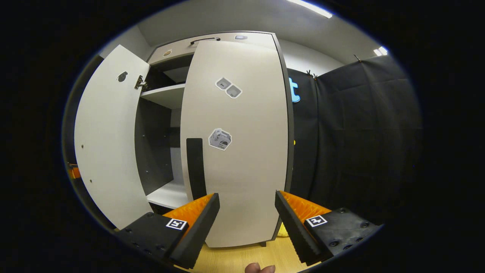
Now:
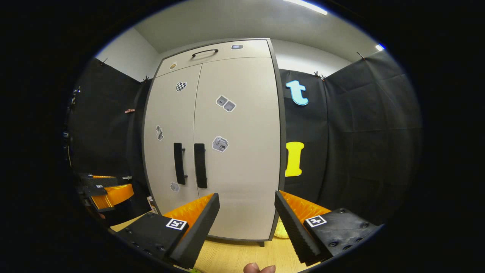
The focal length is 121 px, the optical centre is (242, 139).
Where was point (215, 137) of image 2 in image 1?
[214, 130]
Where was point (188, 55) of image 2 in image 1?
[186, 43]
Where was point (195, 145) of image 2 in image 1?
[189, 139]
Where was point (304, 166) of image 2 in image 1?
[295, 164]
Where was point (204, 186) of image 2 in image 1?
[203, 186]
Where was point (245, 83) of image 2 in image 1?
[250, 72]
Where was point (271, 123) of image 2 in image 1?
[278, 115]
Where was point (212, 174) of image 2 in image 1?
[211, 172]
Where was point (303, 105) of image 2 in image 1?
[295, 102]
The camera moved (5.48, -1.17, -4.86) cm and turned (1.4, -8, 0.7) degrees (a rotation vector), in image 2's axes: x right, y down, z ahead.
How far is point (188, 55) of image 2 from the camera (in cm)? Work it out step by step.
In image 1: (186, 43)
Lens distortion: too large to triangulate
Depth ≈ 40.3 cm
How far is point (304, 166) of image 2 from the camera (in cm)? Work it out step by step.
In image 1: (295, 164)
Lens distortion: too large to triangulate
Depth ≈ 98.5 cm
